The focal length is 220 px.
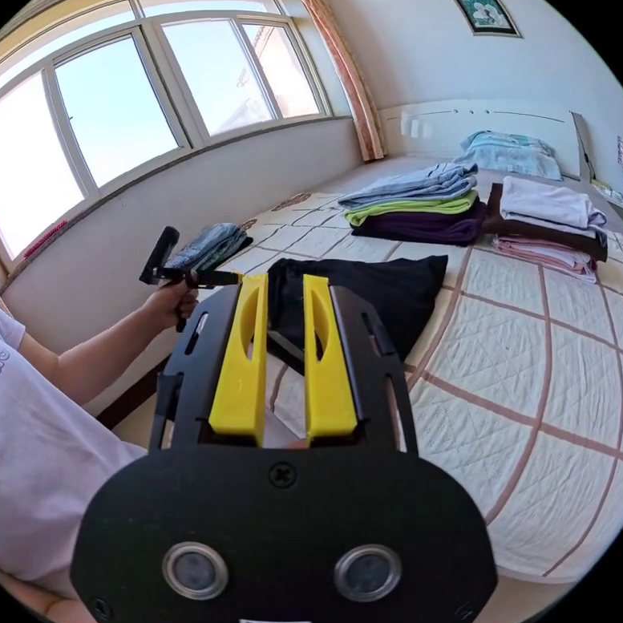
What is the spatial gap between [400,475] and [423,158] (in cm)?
212.0

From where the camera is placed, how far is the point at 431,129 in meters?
1.382

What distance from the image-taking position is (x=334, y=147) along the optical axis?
1.490 meters

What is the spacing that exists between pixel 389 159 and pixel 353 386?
2.137 metres

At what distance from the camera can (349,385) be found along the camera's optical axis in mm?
72

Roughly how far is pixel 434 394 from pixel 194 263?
2.635 ft

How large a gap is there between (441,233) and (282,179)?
1.161m

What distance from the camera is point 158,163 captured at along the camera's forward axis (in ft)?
2.911

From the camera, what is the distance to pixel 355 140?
1.608 meters

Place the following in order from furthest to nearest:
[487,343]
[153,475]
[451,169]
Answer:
[451,169], [487,343], [153,475]

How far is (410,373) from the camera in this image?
27.7cm

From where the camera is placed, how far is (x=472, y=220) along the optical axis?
419 millimetres

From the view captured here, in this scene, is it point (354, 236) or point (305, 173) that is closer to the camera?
point (354, 236)

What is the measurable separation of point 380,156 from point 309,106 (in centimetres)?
76.4

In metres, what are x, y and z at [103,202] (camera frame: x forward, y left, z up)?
(0.714, 1.000, 0.537)

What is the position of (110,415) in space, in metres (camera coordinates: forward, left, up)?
(1.045, 1.354, -0.736)

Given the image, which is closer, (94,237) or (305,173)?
(94,237)

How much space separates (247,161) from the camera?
111.9 centimetres

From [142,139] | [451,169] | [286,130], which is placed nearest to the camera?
[451,169]

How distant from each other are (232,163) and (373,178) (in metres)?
0.847

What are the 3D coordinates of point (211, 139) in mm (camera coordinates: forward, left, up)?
(1034, 581, 1045)

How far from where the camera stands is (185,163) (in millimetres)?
911

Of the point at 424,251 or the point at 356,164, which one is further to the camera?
the point at 356,164
